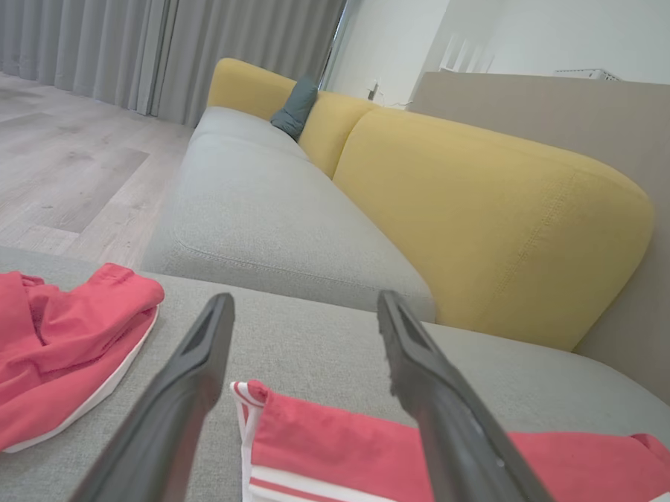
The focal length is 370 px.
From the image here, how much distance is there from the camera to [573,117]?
1.021m

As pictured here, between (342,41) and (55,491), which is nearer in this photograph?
(55,491)

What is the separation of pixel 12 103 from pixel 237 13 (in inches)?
75.90

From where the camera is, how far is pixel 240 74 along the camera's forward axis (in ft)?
8.383

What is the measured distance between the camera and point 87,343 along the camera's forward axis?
0.224m

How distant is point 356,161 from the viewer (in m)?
1.462

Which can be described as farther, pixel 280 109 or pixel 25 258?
pixel 280 109

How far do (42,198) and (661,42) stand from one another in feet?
6.611

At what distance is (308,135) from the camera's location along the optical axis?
2.172 metres

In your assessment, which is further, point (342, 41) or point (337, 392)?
point (342, 41)

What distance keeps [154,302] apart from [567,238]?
67.5cm

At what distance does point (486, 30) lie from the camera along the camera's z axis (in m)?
1.791

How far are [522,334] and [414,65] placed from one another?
158.7 cm

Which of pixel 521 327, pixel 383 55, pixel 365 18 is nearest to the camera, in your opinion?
pixel 521 327

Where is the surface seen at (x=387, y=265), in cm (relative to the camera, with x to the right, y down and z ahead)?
(10.5, 2.9, 75.1)

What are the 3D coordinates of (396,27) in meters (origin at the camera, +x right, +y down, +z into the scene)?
(0.355, -1.311, 2.212)

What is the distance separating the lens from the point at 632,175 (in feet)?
2.773

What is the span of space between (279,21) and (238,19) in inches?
14.07

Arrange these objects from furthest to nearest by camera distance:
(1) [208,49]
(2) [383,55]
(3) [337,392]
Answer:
(1) [208,49] > (2) [383,55] > (3) [337,392]

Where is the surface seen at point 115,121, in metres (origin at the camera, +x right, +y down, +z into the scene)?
(-1.607, -0.953, 2.553)

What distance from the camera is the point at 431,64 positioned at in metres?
1.807

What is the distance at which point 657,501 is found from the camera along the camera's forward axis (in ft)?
0.977

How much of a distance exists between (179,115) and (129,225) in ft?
8.162
